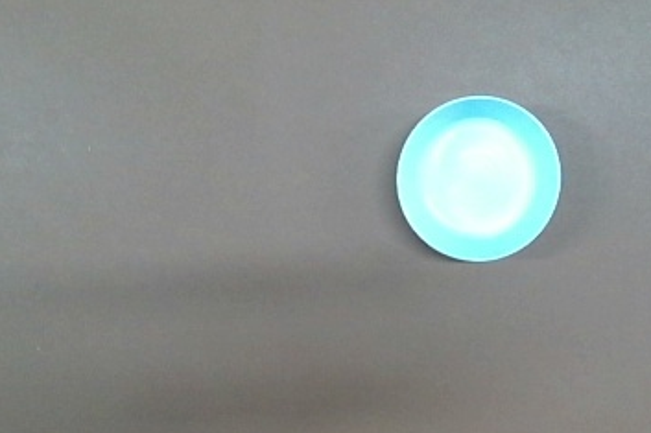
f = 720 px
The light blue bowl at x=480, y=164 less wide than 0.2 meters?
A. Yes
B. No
A

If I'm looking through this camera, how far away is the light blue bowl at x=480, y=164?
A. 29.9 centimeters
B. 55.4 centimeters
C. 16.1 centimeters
B

